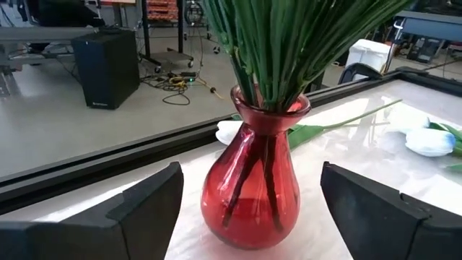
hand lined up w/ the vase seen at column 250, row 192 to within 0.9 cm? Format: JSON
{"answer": false}
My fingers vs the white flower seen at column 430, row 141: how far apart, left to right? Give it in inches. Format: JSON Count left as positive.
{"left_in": -8.9}
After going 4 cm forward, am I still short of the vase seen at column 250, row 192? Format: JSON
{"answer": false}
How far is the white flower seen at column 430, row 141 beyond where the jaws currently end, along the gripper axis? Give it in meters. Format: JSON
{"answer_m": 0.161}
